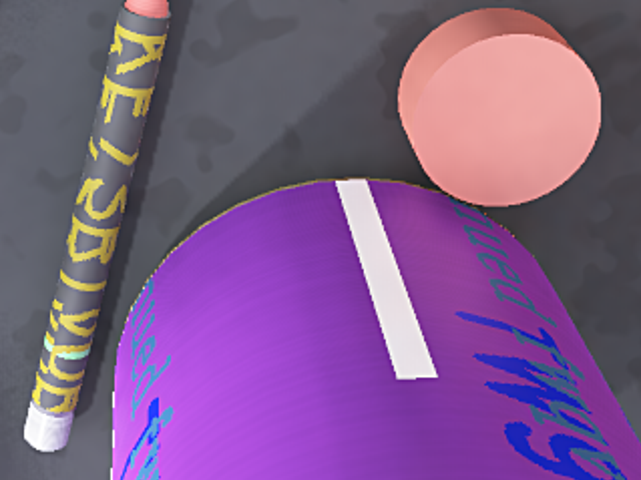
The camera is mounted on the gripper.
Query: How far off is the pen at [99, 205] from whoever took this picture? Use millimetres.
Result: 201
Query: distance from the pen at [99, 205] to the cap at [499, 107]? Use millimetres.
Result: 60
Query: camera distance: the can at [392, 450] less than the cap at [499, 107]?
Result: yes
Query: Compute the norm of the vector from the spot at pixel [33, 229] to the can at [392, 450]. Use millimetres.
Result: 85
